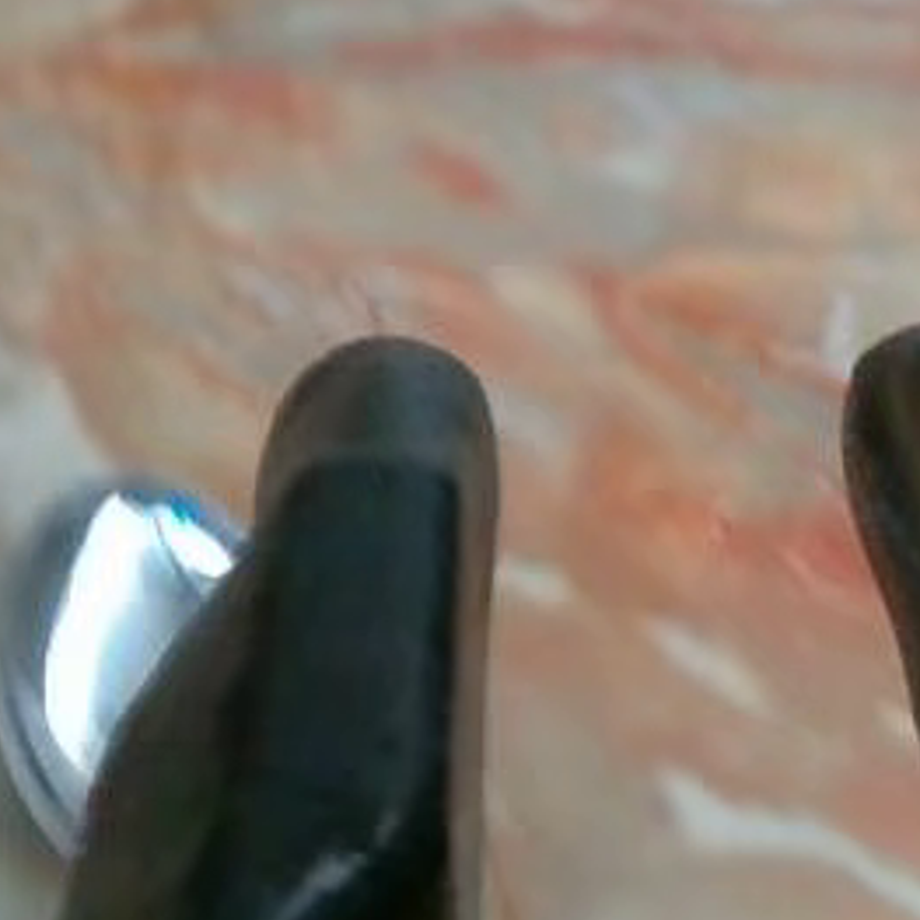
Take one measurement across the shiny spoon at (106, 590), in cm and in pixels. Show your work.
True size ≈ 4.3 cm
Endpoints: (7, 767), (165, 486)
Apparent size = sqrt((165 - 7)^2 + (767 - 486)^2) = 322 px
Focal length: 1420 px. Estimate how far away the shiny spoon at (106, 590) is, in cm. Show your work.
Distance from the camera = focal length * true size / apparent size = 1420 * 4.3 / 322 = 19.0 cm
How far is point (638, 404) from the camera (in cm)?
26.7
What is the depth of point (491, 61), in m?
0.367
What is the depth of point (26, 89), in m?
0.311
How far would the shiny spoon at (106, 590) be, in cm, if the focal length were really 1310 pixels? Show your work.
Distance from the camera = focal length * true size / apparent size = 1310 * 4.3 / 322 = 17.5 cm
